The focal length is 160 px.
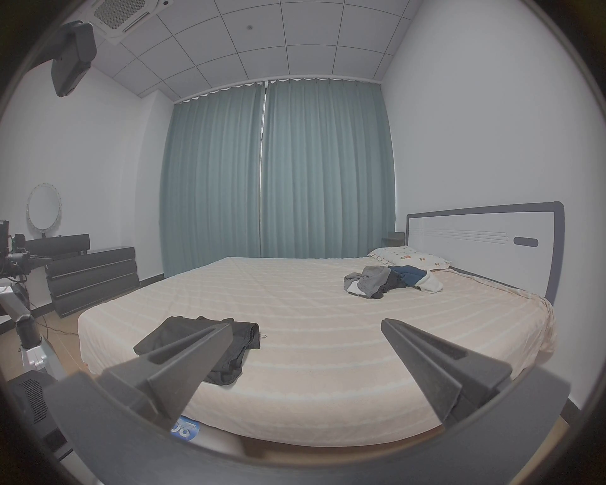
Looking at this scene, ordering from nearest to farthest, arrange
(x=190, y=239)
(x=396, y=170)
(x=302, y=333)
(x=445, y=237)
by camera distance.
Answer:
1. (x=302, y=333)
2. (x=445, y=237)
3. (x=396, y=170)
4. (x=190, y=239)

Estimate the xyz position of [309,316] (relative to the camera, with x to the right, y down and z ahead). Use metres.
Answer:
(0.023, 0.264, 0.555)

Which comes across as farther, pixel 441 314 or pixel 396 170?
pixel 396 170

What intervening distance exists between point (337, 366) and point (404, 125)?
2288 mm

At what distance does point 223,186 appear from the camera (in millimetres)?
1939

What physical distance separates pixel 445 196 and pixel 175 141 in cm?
344.8

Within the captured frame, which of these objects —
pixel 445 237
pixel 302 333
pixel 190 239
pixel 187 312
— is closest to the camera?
pixel 302 333

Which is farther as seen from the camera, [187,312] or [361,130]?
[361,130]

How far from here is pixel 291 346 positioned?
39.8 centimetres

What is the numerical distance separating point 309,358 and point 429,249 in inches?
56.11

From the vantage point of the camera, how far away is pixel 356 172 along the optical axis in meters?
1.874

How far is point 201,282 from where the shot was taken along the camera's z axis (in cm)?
87.5

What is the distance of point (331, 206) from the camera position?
6.313 ft

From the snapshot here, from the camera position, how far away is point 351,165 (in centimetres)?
186.5

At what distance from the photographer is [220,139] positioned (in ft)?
6.132

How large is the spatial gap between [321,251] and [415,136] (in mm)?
1674

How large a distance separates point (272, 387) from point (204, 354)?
0.314 metres

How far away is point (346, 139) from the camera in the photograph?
1832 millimetres

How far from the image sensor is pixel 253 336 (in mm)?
417

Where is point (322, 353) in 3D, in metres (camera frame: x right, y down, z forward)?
(0.049, 0.282, 0.368)

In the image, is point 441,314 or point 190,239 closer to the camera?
point 441,314

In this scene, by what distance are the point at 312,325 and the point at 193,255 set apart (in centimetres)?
220.6

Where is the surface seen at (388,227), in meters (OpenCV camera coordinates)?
(1.097, -0.191, 1.952)
